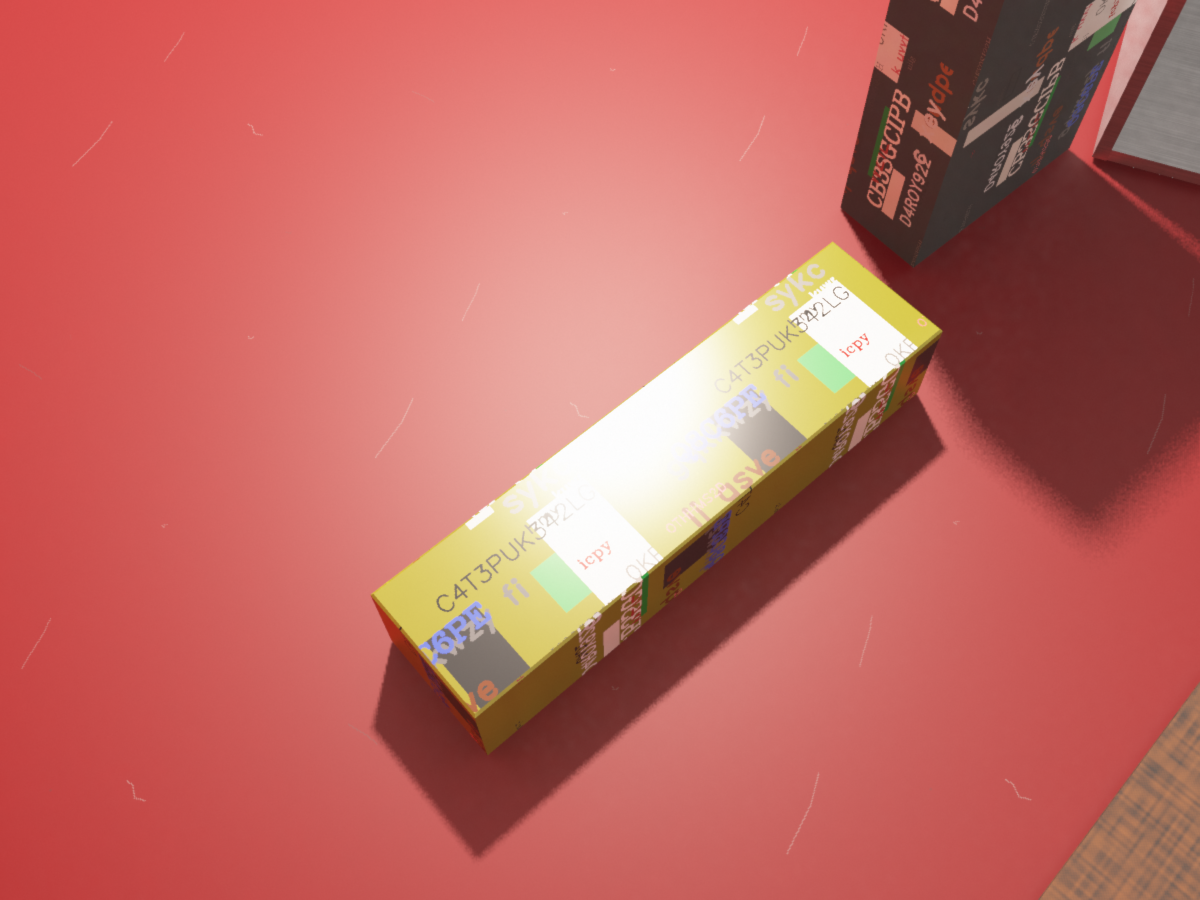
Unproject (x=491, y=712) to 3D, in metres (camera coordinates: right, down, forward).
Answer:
(-0.030, 0.072, 0.342)

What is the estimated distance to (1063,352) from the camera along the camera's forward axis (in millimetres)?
434

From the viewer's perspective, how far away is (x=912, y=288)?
448mm

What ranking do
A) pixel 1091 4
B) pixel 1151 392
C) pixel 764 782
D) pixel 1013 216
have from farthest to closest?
pixel 1013 216, pixel 1151 392, pixel 1091 4, pixel 764 782

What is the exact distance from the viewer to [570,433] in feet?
1.383

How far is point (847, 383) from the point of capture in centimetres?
38.4

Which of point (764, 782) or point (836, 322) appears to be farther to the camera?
point (836, 322)

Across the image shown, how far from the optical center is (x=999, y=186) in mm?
454

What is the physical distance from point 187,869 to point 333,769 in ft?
0.158

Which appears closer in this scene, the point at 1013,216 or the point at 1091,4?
the point at 1091,4

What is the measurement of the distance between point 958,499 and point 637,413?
113 mm

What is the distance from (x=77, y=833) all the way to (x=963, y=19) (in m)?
0.349

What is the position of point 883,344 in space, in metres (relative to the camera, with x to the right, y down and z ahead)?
(0.089, -0.033, 0.391)

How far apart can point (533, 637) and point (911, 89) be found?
0.211 m

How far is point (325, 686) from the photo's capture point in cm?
38.0

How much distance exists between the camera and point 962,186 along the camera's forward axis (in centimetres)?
42.7

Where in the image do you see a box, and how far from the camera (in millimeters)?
(654, 494), 366 millimeters

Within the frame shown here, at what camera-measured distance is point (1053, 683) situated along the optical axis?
0.377 meters
